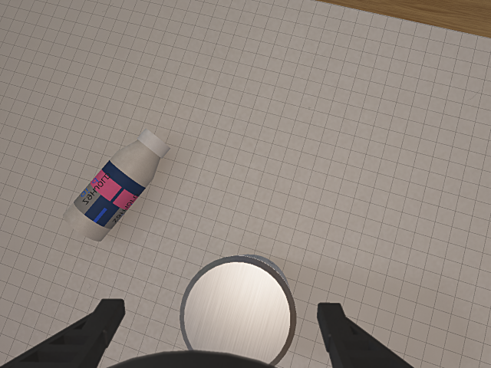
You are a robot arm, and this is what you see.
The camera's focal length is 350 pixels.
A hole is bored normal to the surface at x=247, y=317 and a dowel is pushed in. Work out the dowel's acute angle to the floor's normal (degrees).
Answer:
Approximately 0°.
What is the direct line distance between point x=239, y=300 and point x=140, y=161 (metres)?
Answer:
Approximately 0.16 m.
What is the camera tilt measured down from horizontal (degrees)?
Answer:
Approximately 78°.
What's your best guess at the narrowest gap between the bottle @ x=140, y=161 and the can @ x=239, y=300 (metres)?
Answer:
Approximately 0.10 m.
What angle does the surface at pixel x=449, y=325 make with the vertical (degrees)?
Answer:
Approximately 90°.
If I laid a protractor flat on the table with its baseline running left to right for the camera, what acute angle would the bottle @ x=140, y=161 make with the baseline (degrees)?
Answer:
Approximately 51°.
